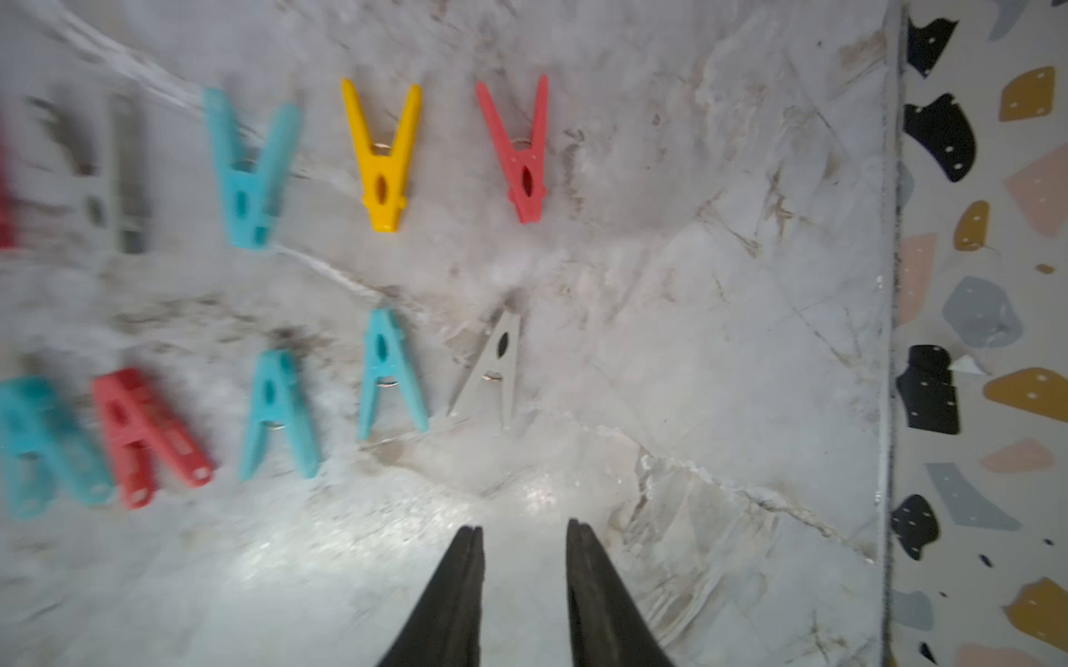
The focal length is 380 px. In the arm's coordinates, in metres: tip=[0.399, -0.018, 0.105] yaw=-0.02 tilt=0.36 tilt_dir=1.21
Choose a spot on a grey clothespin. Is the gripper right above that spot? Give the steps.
Grey clothespin: at (495, 367)
Spot straight below the gripper: (506, 418)
Gap right in the image ~ -0.005 m
Gap up in the image ~ 0.025 m
Image right, in the arm's axes = (cos(yaw), sin(yaw)) = (cos(-0.02), sin(-0.02)) = (1.000, -0.020)
Image up, in the arm's axes = (-sin(yaw), cos(yaw)) = (0.020, 1.000)
Move = gap right * image right + gap up * image up = -0.005 * (1.000, -0.020) + 0.025 * (0.020, 1.000) = (-0.005, 0.025) m
New position = tip + move = (0.399, -0.018) + (-0.005, 0.025) = (0.394, 0.007) m
Length of the move = sqrt((-0.005)**2 + 0.025**2) = 0.025 m
Lined up (within 0.02 m)? 0.025 >= 0.02, so no
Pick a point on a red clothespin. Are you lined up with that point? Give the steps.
Red clothespin: at (520, 163)
Spot straight below the gripper: (506, 418)
Gap right in the image ~ 0.005 m
Gap up in the image ~ 0.108 m
Image right, in the arm's axes = (cos(yaw), sin(yaw)) = (cos(-0.02), sin(-0.02)) = (1.000, -0.020)
Image up, in the arm's axes = (-sin(yaw), cos(yaw)) = (0.020, 1.000)
Move = gap right * image right + gap up * image up = 0.005 * (1.000, -0.020) + 0.108 * (0.020, 1.000) = (0.007, 0.108) m
New position = tip + move = (0.399, -0.018) + (0.007, 0.108) = (0.406, 0.090) m
Length of the move = sqrt(0.007**2 + 0.108**2) = 0.108 m
Lined up (within 0.02 m)? 0.108 >= 0.02, so no
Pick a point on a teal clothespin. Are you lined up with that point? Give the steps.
Teal clothespin: at (384, 346)
Spot straight below the gripper: (506, 418)
Gap right in the image ~ -0.055 m
Gap up in the image ~ 0.036 m
Image right, in the arm's axes = (cos(yaw), sin(yaw)) = (cos(-0.02), sin(-0.02)) = (1.000, -0.020)
Image up, in the arm's axes = (-sin(yaw), cos(yaw)) = (0.020, 1.000)
Move = gap right * image right + gap up * image up = -0.055 * (1.000, -0.020) + 0.036 * (0.020, 1.000) = (-0.054, 0.037) m
New position = tip + move = (0.399, -0.018) + (-0.054, 0.037) = (0.345, 0.019) m
Length of the move = sqrt((-0.054)**2 + 0.037**2) = 0.065 m
Lined up (within 0.02 m)? 0.065 >= 0.02, so no
